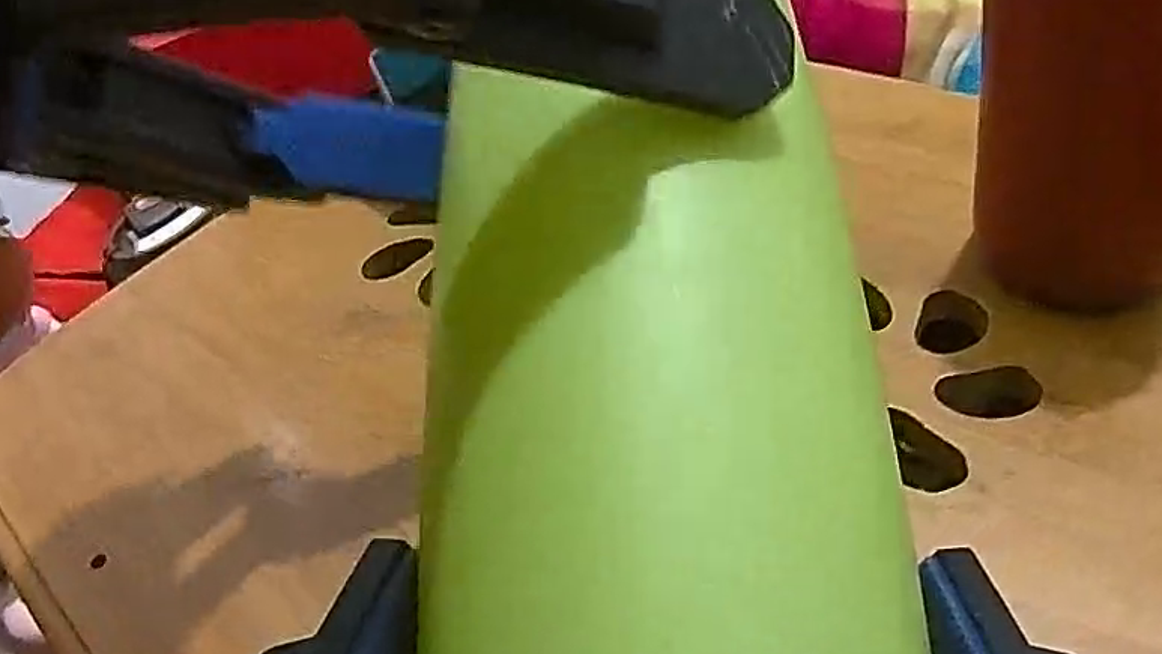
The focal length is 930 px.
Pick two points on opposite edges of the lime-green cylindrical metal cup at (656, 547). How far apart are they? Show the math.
Physical size ~ 5.6 cm
Opposite edges: (420, 554), (910, 540)
Size in pixels = sqrt((910 - 420)**2 + (554 - 540)**2) = 490 px
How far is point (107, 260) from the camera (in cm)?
44.5
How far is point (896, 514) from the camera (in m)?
0.105
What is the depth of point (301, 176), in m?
0.166
